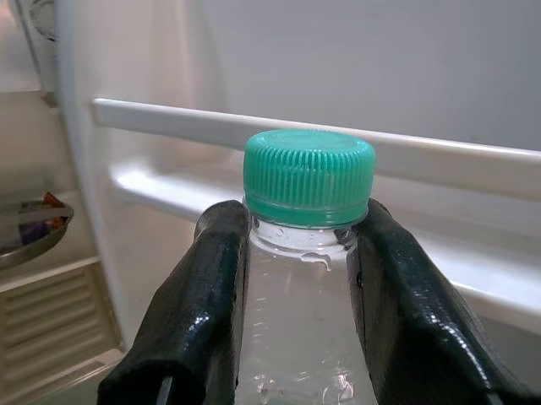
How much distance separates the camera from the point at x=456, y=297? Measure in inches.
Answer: That's 2.5 in.
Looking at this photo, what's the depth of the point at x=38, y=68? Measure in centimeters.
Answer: Roughly 31.8 cm from the viewpoint.
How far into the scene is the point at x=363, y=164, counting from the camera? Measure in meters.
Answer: That's 0.075 m.
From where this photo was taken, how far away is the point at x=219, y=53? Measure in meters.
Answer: 0.197 m or so.
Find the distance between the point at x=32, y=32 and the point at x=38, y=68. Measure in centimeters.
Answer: About 3.0 cm apart.
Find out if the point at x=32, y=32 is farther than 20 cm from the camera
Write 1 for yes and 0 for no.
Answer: 1
